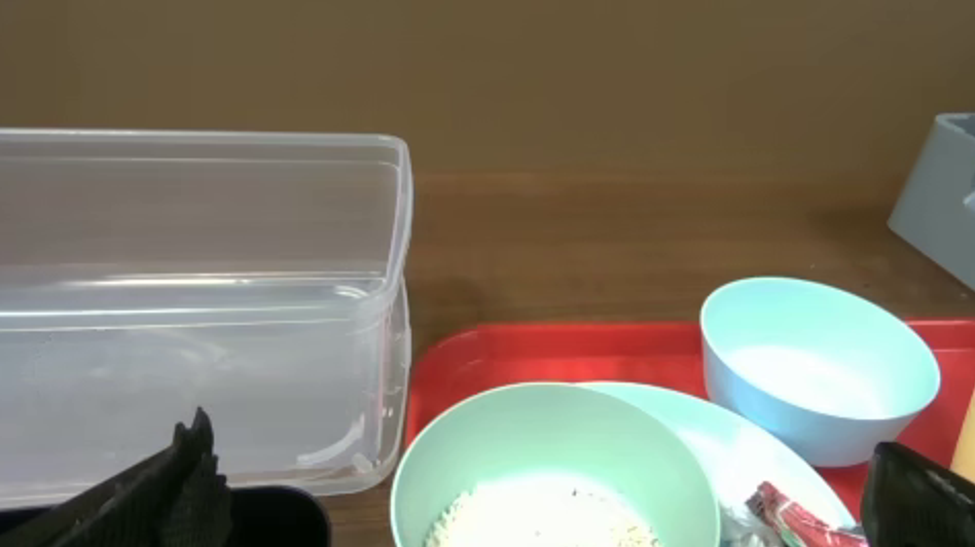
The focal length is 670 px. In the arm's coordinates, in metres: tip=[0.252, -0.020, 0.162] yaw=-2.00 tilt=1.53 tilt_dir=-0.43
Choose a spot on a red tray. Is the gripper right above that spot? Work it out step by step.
Red tray: at (640, 352)
Going straight down, the gripper lands: below the picture
Gap right in the picture ≈ 0.070 m
Gap up in the picture ≈ 0.250 m
Picture right, in the arm's axes = (cos(yaw), sin(yaw)) = (cos(-2.00), sin(-2.00)) = (-0.416, -0.909)
Picture up, in the arm's axes = (-sin(yaw), cos(yaw)) = (0.909, -0.416)
Move = gap right × picture right + gap up × picture up = 0.070 × (-0.416, -0.909) + 0.250 × (0.909, -0.416) = (0.198, -0.168) m
Goal = tip + move = (0.252, -0.020) + (0.198, -0.168) = (0.450, -0.188) m
Distance to move = √(0.198² + (-0.168)²) = 0.260 m
Lined up (within 0.02 m)? 0.260 ≥ 0.02, so no
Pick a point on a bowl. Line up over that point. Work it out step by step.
Bowl: at (819, 365)
Going straight down, the gripper lands: below the picture
Gap right in the picture ≈ 0.177 m
Gap up in the picture ≈ 0.246 m
Picture right, in the arm's axes = (cos(yaw), sin(yaw)) = (cos(-2.00), sin(-2.00)) = (-0.416, -0.909)
Picture up, in the arm's axes = (-sin(yaw), cos(yaw)) = (0.909, -0.416)
Move = gap right × picture right + gap up × picture up = 0.177 × (-0.416, -0.909) + 0.246 × (0.909, -0.416) = (0.150, -0.263) m
Goal = tip + move = (0.252, -0.020) + (0.150, -0.263) = (0.402, -0.283) m
Distance to move = √(0.150² + (-0.263)²) = 0.303 m
Lined up before the move (within 0.02 m)? 0.303 ≥ 0.02, so no
